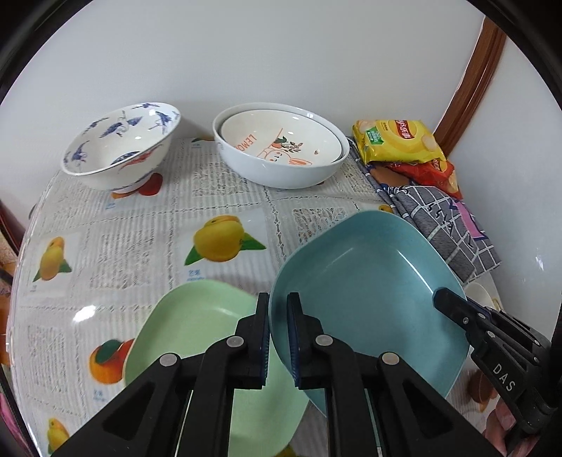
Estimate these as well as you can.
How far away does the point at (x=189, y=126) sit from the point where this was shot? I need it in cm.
About 32.3cm.
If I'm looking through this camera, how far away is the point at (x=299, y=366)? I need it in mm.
About 69mm.
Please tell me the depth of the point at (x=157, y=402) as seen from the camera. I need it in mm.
About 44mm.
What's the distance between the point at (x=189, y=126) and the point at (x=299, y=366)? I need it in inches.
About 15.6in.
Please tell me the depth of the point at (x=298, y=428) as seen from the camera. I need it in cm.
About 14.4cm.
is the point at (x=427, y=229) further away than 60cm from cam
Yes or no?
No.
